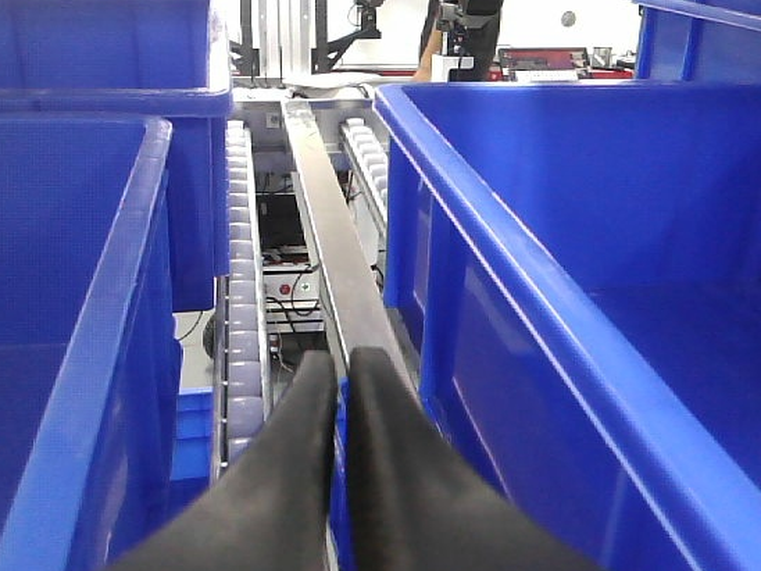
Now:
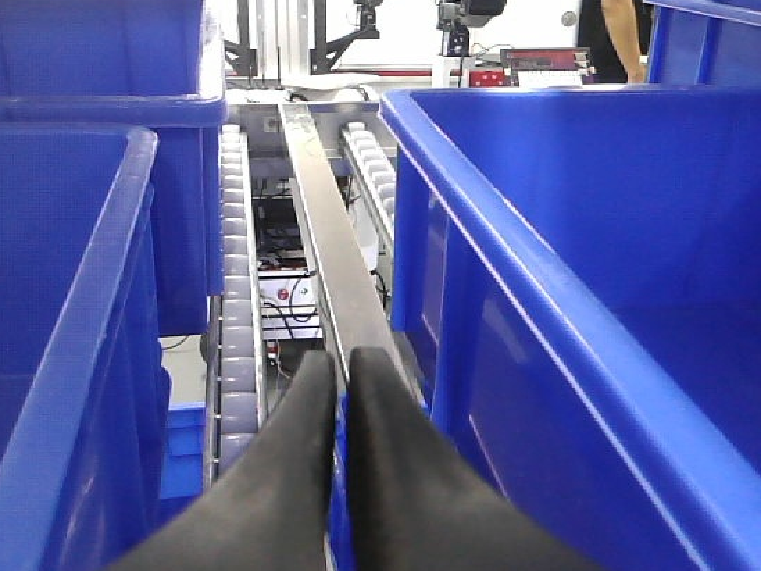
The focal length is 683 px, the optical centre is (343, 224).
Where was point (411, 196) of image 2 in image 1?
[402, 181]
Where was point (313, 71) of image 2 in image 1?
[314, 70]
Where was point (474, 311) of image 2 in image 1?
[456, 279]
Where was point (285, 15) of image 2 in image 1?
[287, 16]
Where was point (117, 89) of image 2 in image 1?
[127, 85]
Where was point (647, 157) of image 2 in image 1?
[623, 147]
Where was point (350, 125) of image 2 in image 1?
[349, 121]
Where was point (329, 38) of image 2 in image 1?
[330, 38]
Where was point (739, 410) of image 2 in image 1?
[704, 378]
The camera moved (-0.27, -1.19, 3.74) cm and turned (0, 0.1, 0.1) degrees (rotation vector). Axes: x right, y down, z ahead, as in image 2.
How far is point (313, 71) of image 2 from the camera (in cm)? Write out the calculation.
In image 1: (314, 70)
Lens distortion: small
Corrected for the turn = (314, 70) rotated by (0, -0.1, -0.1) degrees = (313, 70)
Parallax in y = 70 - 71 = -1 px, too small to triangulate
Estimated depth ≈ 208.9 cm
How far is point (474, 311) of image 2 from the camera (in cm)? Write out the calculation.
In image 1: (456, 279)
Lens distortion: small
Corrected for the turn = (456, 279) rotated by (0, -0.1, -0.1) degrees = (455, 279)
Parallax in y = 279 - 311 = -32 px
Pixels from centre = 279 - 224 = 55 px
Depth = (focal length · move down - pixels from centre · move ahead) / parallax = (683 · (-1.19) - 55 · 3.74) / (-32) = (-812.77 - 205.7) / (-32) = -1018.47 / (-32) = 31.8 cm
